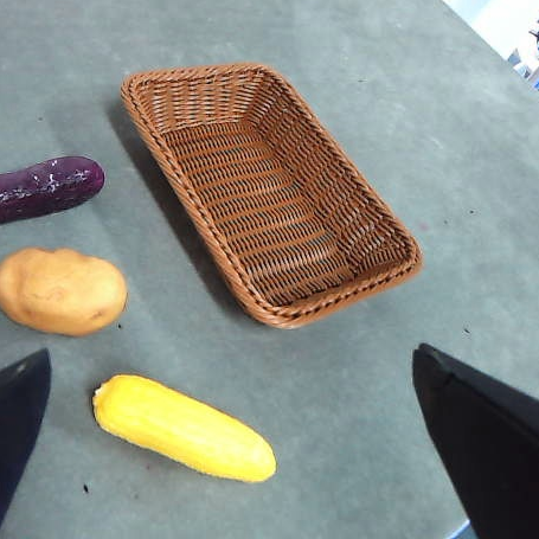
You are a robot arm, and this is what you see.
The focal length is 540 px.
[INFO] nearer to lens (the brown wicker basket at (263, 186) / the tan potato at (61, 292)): the tan potato
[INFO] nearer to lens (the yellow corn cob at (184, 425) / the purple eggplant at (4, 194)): the yellow corn cob
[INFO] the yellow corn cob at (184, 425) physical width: 42 mm
